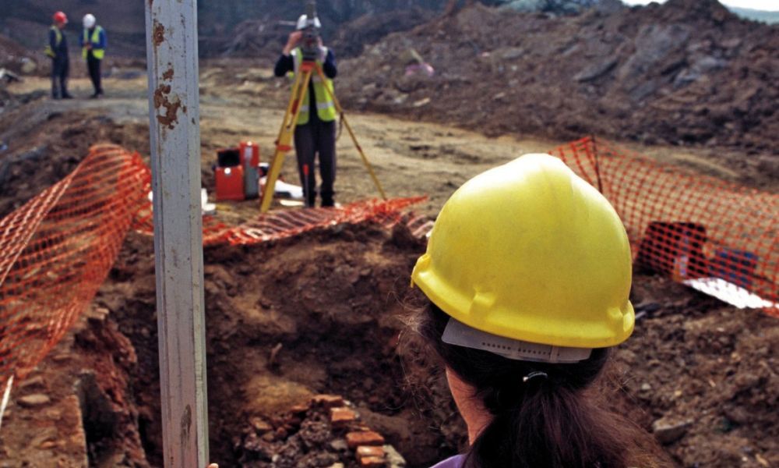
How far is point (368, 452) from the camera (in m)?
3.40
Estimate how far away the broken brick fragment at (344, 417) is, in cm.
365.4
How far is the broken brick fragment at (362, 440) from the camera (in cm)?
351.8
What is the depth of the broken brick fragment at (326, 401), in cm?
387.1
